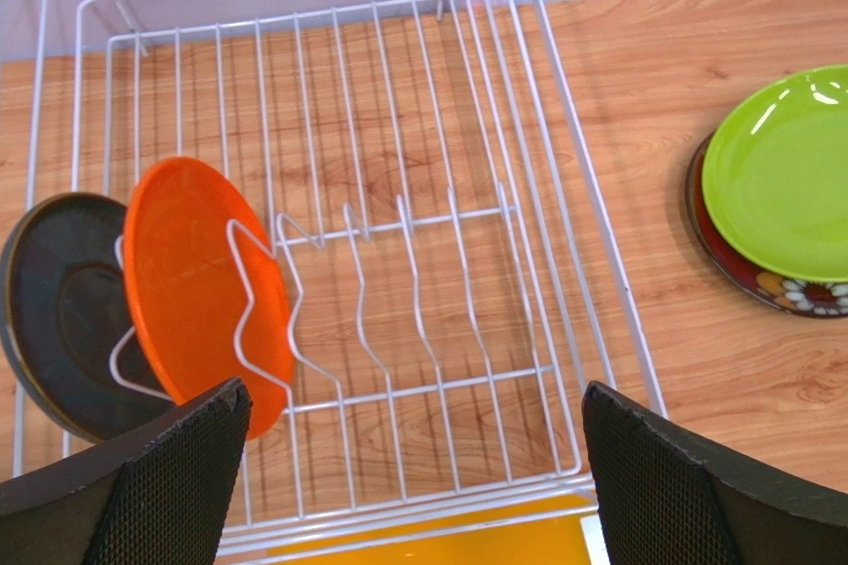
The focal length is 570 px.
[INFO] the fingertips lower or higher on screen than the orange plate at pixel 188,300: Lower
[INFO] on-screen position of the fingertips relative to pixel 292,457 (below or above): Above
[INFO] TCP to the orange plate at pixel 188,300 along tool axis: 10 centimetres
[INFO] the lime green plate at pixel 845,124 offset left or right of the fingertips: Right 29 centimetres
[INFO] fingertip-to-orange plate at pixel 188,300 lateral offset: Left 11 centimetres
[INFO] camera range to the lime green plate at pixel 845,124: 39 centimetres
